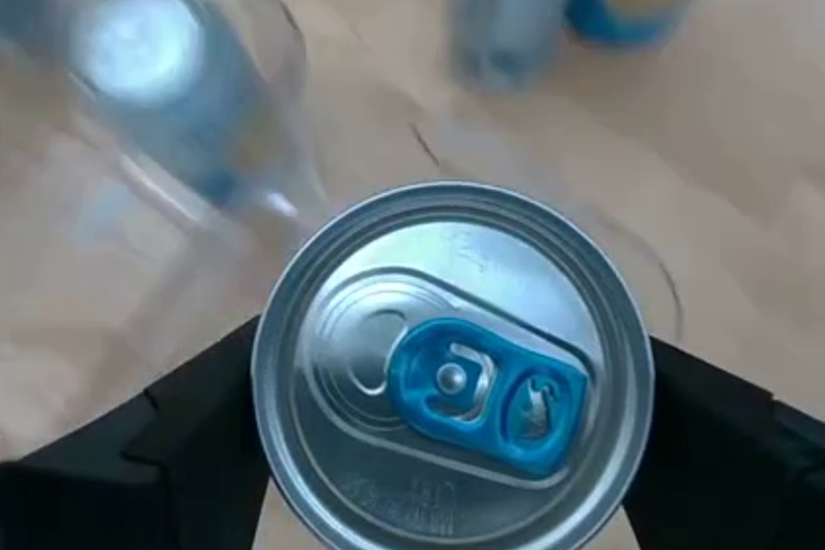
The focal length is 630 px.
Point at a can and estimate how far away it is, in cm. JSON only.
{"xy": [451, 361], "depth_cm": 7.6}
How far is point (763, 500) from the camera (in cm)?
6.1
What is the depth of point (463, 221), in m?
0.081
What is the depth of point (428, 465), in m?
0.074
